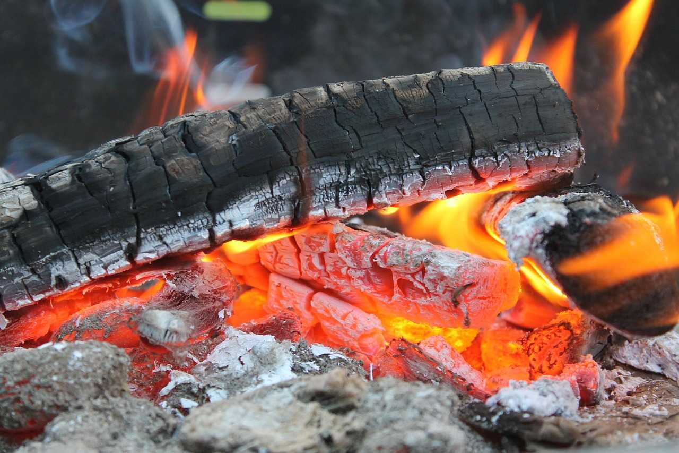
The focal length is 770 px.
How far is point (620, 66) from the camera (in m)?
0.50
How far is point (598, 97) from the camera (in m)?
0.51
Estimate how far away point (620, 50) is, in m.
0.50
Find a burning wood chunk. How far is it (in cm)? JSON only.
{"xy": [399, 275], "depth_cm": 35.3}
